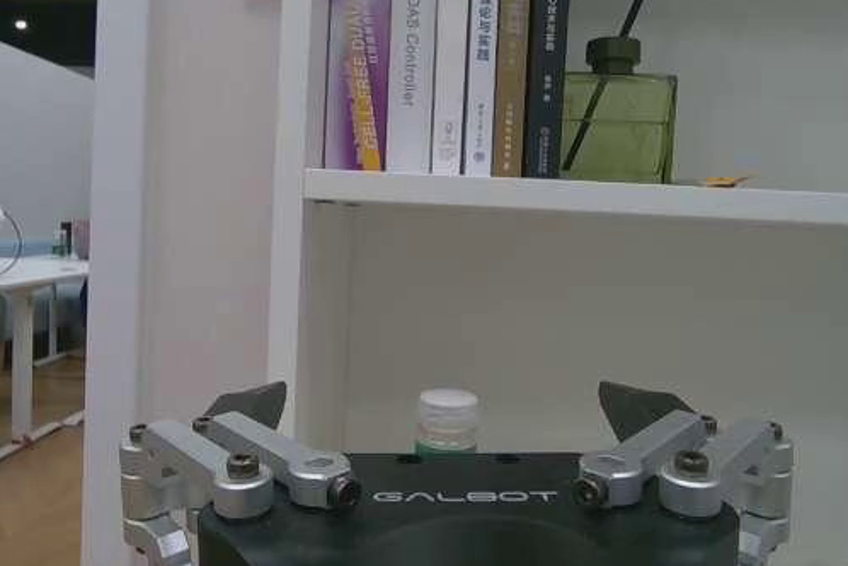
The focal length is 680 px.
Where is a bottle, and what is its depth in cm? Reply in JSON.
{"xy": [446, 410], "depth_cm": 42.4}
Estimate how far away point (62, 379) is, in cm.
367.5
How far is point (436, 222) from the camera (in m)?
0.637
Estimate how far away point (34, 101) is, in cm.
445.5
